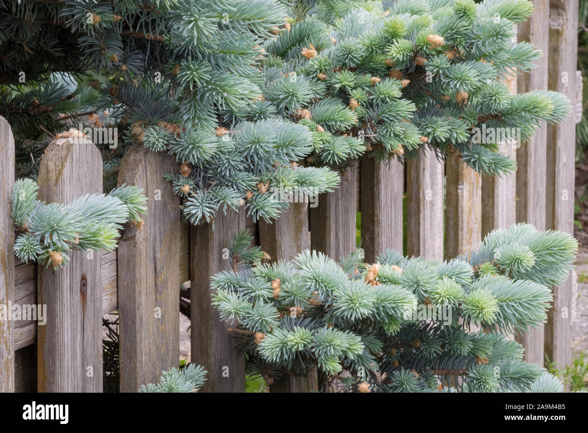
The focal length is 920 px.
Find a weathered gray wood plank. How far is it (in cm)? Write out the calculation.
Position in the image: (70, 281)
Edges: (65, 138), (70, 391)
Span in pixels = √((70 - 65)² + (391 - 138)²) = 253 px
True span ≈ 32.6 cm
Depth = focal length × true span / span in pixels = 920 × 32.6 / 253 = 118.5 cm
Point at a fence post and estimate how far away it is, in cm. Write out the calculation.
Position in the image: (535, 156)
Edges: (532, 362), (535, 3)
Span in pixels = √((535 - 532)² + (362 - 3)²) = 359 px
True span ≈ 85.1 cm
Depth = focal length × true span / span in pixels = 920 × 85.1 / 359 = 218.1 cm
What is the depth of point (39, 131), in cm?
156.1
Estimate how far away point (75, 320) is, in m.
1.20
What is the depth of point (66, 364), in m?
1.20
